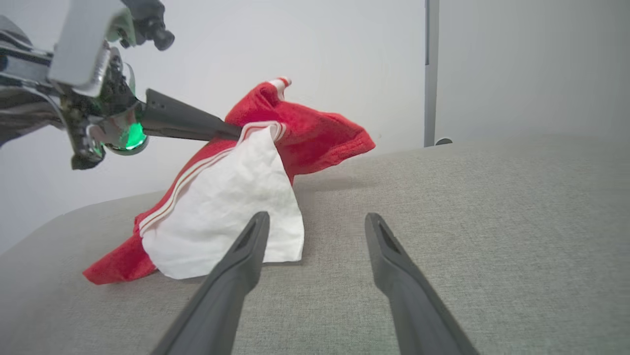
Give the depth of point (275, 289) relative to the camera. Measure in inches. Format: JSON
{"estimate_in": 8.1}

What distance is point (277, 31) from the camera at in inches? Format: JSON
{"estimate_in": 19.4}

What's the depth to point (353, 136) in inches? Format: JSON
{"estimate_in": 9.3}

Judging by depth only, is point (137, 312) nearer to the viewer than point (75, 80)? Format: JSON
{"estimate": false}

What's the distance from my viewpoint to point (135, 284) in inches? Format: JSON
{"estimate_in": 9.8}

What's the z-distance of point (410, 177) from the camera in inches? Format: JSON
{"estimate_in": 11.9}

